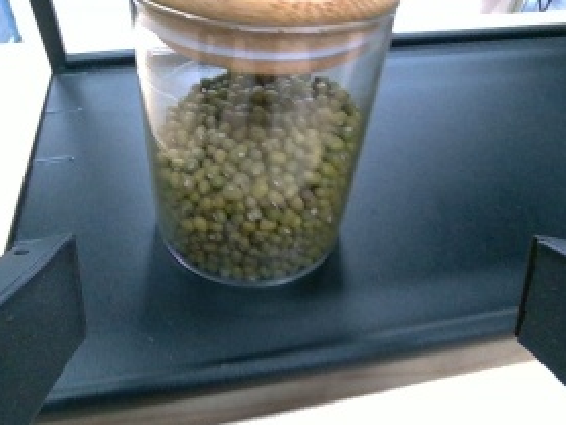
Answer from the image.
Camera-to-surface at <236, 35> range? 8.6 centimeters
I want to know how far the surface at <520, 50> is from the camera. 28.1 centimeters
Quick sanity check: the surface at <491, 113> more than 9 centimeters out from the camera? Yes
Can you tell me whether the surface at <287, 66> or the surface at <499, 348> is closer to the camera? The surface at <287, 66>
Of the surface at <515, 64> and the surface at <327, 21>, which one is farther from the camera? The surface at <515, 64>
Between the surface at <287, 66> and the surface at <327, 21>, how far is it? 1.2 centimeters
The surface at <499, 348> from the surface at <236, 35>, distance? 12.0 centimeters
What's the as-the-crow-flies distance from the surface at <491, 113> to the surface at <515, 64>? 6.6 centimeters
